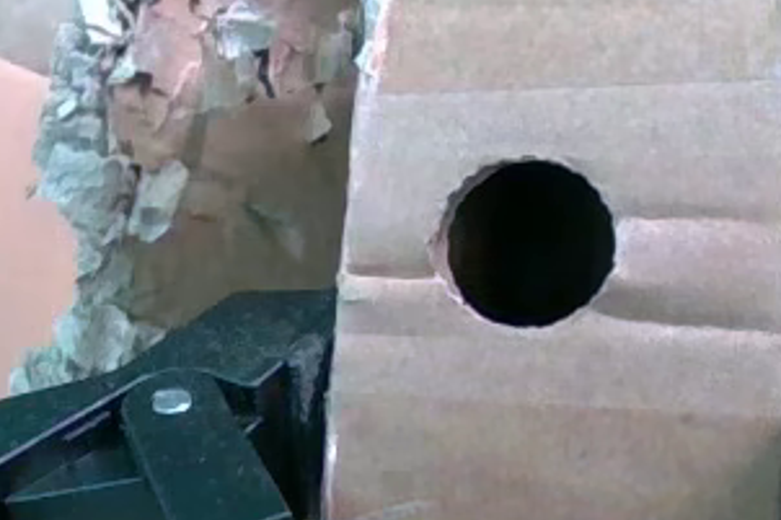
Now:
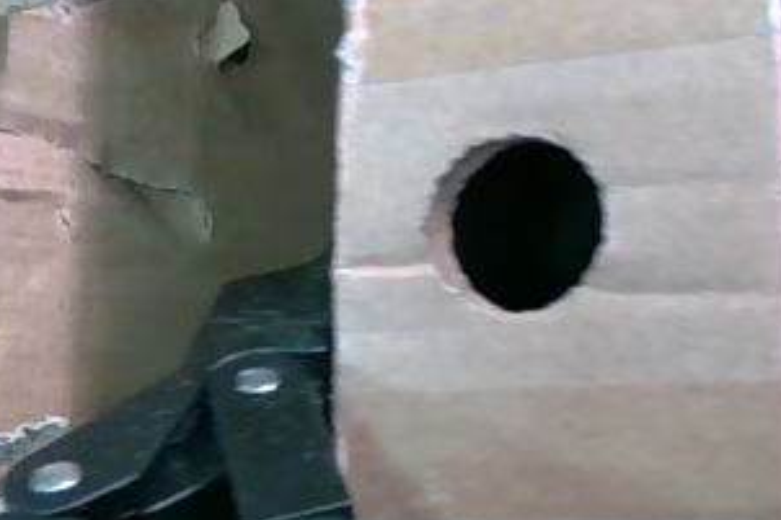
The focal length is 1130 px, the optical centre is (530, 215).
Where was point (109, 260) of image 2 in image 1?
[246, 259]
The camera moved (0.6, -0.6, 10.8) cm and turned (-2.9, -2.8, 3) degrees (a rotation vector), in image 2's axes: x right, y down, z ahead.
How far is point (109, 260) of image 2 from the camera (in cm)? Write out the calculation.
In image 1: (246, 259)
Lens distortion: small
Without the rotation = (246, 259) rotated by (2.9, 2.8, -3) degrees = (305, 215)
Parallax in x = 305 - 109 = 196 px
Pixels from centre = 305 - 530 = -225 px
Depth = (focal length · move right - pixels from centre · move ahead) / parallax = (1130 · 0.6 - (-225) · 10.8) / 196 = (678 - (-2430)) / 196 = 3108 / 196 = 15.9 cm
